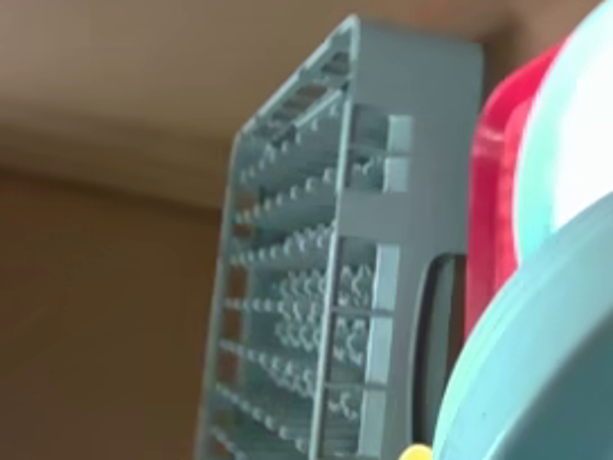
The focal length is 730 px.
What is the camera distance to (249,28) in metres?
0.777

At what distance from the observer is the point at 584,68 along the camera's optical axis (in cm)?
39.2

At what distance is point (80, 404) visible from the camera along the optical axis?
1.038 metres

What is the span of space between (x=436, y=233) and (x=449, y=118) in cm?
8.6

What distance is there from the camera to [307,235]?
31.98 inches

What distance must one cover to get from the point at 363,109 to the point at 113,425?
69.7 cm

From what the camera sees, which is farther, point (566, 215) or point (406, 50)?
point (406, 50)

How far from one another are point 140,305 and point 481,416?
3.381 feet

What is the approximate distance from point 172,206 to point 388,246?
65.2 cm

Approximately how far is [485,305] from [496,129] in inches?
4.80

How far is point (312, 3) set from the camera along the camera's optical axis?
28.53 inches

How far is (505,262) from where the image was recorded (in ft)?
1.544

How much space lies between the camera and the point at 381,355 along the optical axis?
1.673ft

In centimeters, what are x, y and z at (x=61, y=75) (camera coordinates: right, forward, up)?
(-28.0, 92.1, 17.9)

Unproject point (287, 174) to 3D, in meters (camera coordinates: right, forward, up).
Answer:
(-0.019, 0.866, 0.063)

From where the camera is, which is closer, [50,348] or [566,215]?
[566,215]

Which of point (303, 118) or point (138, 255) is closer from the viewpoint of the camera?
point (303, 118)

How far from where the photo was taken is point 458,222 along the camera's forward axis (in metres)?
0.528

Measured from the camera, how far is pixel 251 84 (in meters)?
0.887

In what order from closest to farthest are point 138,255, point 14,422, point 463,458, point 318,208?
1. point 463,458
2. point 318,208
3. point 14,422
4. point 138,255

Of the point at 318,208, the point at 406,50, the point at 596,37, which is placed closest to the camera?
the point at 596,37

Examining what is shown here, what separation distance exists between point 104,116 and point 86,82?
0.086 m

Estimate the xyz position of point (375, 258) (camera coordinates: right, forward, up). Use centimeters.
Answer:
(5.1, 52.4, -2.0)
